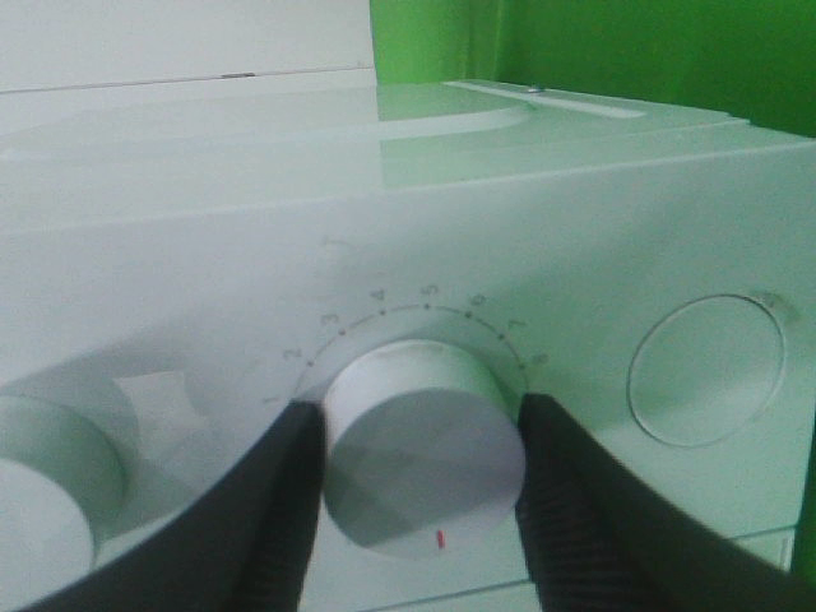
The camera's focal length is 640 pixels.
<question>Looking at this photo, what's the depth of the round recessed button seen at (x=706, y=371)?</question>
<answer>Approximately 132 millimetres.</answer>
<question>Any idea how wide the round recessed button seen at (x=706, y=371) is?</question>
<answer>Looks like 35 millimetres.</answer>
<question>Edge to edge, how wide is the timer knob seen at (x=415, y=474)?</question>
<answer>About 33 millimetres, judging by the image.</answer>
<question>Find the real distance, not the image one, between the round recessed button seen at (x=706, y=371) and the timer knob seen at (x=415, y=474).</question>
<answer>They're about 67 millimetres apart.</answer>
